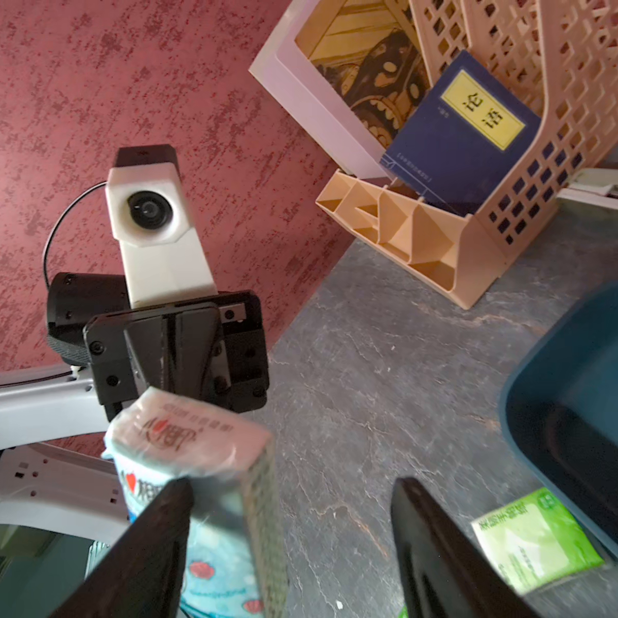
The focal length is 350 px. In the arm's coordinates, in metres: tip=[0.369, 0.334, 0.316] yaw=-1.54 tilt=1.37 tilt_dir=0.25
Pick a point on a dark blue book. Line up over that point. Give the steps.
Dark blue book: pixel (468, 134)
Going straight down, the gripper lands at: (287, 500)
Gap right in the picture ~ 0.113 m
Gap up in the picture ~ 0.377 m
Picture right, in the arm's axes = (cos(yaw), sin(yaw)) = (cos(-1.54), sin(-1.54)) = (0.031, -1.000)
Picture up, in the arm's axes = (-sin(yaw), cos(yaw)) = (1.000, 0.031)
Move = gap right * picture right + gap up * picture up = 0.113 * (0.031, -1.000) + 0.377 * (1.000, 0.031) = (0.381, -0.101) m
Target = tip + move = (0.369, 0.334) + (0.381, -0.101) = (0.750, 0.233) m
Distance to move = sqrt(0.381**2 + (-0.101)**2) = 0.394 m
Lined up before moving (within 0.02 m)? 0.394 >= 0.02, so no
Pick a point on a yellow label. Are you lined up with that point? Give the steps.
Yellow label: pixel (465, 95)
Going straight down, the gripper lands at: (287, 500)
Gap right in the picture ~ 0.129 m
Gap up in the picture ~ 0.391 m
Picture right, in the arm's axes = (cos(yaw), sin(yaw)) = (cos(-1.54), sin(-1.54)) = (0.031, -1.000)
Picture up, in the arm's axes = (-sin(yaw), cos(yaw)) = (1.000, 0.031)
Move = gap right * picture right + gap up * picture up = 0.129 * (0.031, -1.000) + 0.391 * (1.000, 0.031) = (0.395, -0.117) m
Target = tip + move = (0.369, 0.334) + (0.395, -0.117) = (0.764, 0.217) m
Distance to move = sqrt(0.395**2 + (-0.117)**2) = 0.412 m
Lined up (within 0.02 m)? 0.412 >= 0.02, so no
